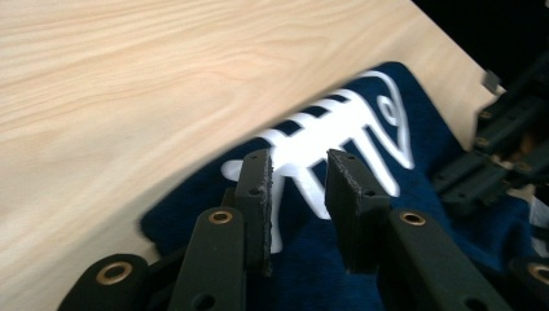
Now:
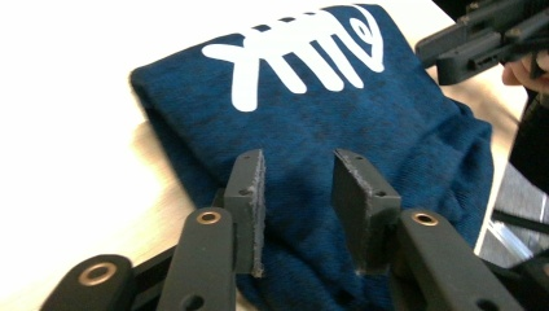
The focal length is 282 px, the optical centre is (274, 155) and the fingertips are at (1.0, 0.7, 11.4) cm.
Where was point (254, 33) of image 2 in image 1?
[279, 137]
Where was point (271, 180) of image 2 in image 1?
out of view
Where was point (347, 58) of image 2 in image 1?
[381, 156]
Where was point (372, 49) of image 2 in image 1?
[398, 134]
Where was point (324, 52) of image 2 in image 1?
[359, 153]
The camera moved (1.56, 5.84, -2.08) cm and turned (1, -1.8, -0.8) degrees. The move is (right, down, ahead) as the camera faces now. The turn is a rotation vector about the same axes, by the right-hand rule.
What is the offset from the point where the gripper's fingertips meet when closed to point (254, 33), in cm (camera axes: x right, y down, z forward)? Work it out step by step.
Same point in image 1: (279, 137)
Lens distortion: small
With the camera's turn undone = (279, 137) rotated by (-1, 1.8, 0.8) degrees = (288, 142)
Shift in y = 142 - 33 = 109 px
Pixels from centre = 142 - 155 = -13 px
Depth = (focal length × move down - pixels from centre × move ahead) / shift = (282 × 5.84 - (-13) × (-2.08)) / 109 = (1646.88 - 27.04) / 109 = 1619.84 / 109 = 14.9 cm
Right of the camera = (x - centre x) × depth / focal length = (254 - 274) × 14.9 / 282 = -1.1 cm
Down from the camera = (y - centre y) × depth / focal length = (33 - 155) × 14.9 / 282 = -6.4 cm
Offset = (right, down, depth) - fingertips = (-1.1, -6.4, 14.9) - (1.0, 0.7, 11.4) = (-2.1, -7.1, 3.5) cm
Between the fingers? no
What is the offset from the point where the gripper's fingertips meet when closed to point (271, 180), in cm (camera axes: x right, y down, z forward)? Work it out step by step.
Same point in image 1: out of view, so can't triangulate
Depth ≈ 10.2 cm
Right of the camera = (x - centre x) × depth / focal length = (271 - 274) × 10.2 / 282 = -0.1 cm
Down from the camera = (y - centre y) × depth / focal length = (180 - 155) × 10.2 / 282 = 0.9 cm
Offset = (right, down, depth) - fingertips = (-0.1, 0.9, 10.2) - (1.0, 0.7, 11.4) = (-1.1, 0.2, -1.2) cm
Between the fingers? yes
